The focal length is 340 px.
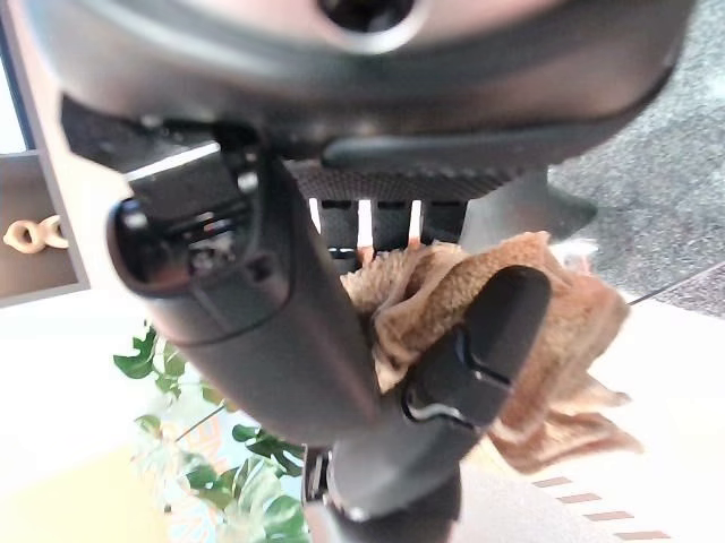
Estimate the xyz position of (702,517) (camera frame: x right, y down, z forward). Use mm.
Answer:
(564, 391, 545)

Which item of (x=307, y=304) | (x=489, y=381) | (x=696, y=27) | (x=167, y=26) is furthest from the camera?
(x=696, y=27)

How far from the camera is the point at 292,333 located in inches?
2.65

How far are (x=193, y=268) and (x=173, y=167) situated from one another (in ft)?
0.053

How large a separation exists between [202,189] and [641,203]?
647 mm

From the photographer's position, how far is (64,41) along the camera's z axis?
4.1 centimetres

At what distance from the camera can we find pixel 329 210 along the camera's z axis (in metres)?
0.126

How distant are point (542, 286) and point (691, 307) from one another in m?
0.596

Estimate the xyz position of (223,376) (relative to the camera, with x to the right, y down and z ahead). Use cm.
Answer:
(-2.8, 2.0, 7.1)

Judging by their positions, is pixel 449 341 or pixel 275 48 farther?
pixel 449 341

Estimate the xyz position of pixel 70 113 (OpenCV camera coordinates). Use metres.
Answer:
(-0.041, -0.024, 0.049)

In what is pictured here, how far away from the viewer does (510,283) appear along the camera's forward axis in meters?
0.097

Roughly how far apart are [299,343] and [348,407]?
0.038 metres

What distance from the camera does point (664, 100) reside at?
464 mm

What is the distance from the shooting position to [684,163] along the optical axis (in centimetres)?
46.0

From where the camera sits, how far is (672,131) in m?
0.464

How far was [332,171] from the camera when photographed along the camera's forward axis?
0.238ft

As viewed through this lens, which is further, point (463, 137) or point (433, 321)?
point (433, 321)

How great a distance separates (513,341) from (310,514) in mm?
139

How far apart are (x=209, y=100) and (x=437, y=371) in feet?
0.278

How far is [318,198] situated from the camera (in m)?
0.101

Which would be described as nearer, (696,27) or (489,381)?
(489,381)

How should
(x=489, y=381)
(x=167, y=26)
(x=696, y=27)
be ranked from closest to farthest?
(x=167, y=26) → (x=489, y=381) → (x=696, y=27)
